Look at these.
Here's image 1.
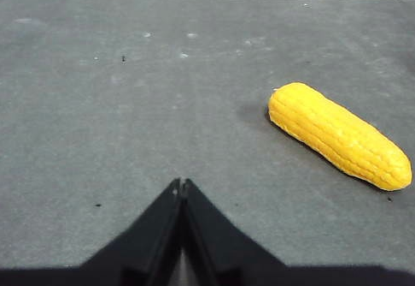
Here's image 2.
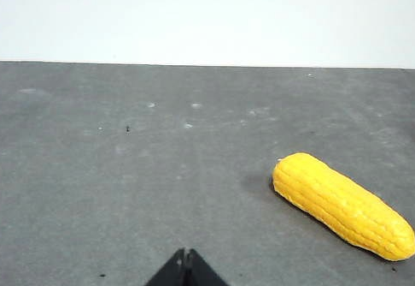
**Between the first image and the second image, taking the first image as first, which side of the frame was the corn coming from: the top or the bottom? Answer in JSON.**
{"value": "the top"}

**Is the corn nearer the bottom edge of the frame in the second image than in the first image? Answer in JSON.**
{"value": "yes"}

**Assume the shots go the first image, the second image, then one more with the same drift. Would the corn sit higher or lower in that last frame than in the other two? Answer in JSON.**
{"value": "lower"}

